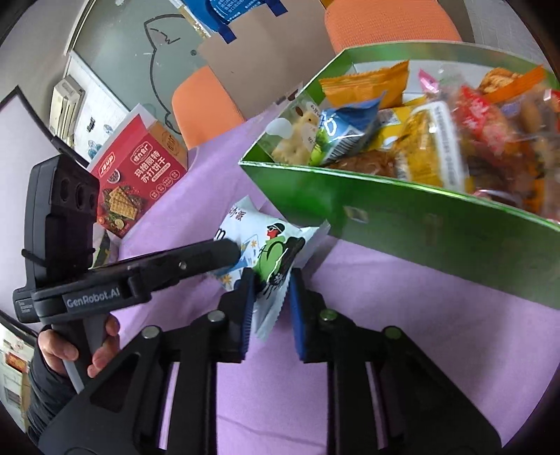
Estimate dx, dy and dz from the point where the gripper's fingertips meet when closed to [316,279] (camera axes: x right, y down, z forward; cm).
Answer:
(2.9, 0.2, 0.6)

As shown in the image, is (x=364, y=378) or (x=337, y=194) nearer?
(x=364, y=378)

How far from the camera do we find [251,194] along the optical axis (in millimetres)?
224

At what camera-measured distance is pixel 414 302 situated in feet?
0.304

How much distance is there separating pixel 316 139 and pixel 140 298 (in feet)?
0.428

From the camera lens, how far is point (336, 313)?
0.257 feet

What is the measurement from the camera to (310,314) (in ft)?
0.264

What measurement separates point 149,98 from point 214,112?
0.698 m

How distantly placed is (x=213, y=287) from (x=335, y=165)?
14.0 centimetres

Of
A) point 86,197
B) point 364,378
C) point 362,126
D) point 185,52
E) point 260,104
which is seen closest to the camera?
point 364,378

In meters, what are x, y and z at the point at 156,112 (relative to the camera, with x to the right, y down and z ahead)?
(-0.737, -0.702, 1.130)

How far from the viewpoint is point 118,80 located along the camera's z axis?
90.5 centimetres

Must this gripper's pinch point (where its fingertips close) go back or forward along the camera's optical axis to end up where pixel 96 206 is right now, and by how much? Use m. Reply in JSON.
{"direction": "forward", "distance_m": 0.021}

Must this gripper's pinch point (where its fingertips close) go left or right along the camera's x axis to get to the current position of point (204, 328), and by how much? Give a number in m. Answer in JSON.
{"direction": "left", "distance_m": 0.026}

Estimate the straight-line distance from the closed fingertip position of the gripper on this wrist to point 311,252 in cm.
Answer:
3.0

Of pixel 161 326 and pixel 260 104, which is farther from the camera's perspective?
pixel 260 104

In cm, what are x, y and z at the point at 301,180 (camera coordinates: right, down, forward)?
(1.5, -1.9, 10.4)

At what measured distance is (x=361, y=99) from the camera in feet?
0.391

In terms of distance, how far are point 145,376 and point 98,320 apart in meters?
0.111

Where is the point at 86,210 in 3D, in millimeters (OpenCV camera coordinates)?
(-153, -8, 131)

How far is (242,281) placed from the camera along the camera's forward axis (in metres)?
0.109

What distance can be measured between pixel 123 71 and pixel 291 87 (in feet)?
3.663

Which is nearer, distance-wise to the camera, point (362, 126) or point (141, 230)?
point (362, 126)

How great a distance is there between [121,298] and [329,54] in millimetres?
688

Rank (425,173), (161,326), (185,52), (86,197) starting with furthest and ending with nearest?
1. (185,52)
2. (161,326)
3. (86,197)
4. (425,173)

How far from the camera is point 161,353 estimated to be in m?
0.061

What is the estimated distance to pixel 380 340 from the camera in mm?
65
